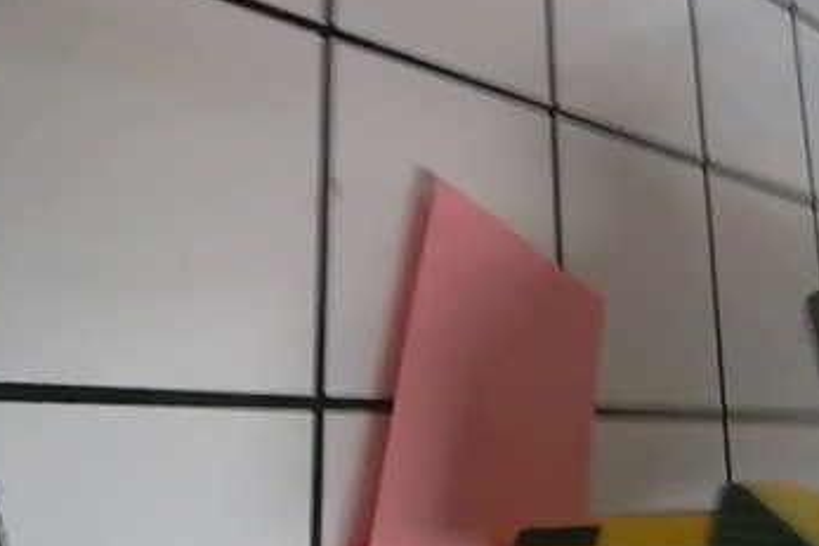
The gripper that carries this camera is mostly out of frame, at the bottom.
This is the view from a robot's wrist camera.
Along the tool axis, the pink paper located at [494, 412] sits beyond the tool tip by 5.8 inches.
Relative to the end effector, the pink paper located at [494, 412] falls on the right.
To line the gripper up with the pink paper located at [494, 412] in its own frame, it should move 1.7 inches right and 4.4 inches down.
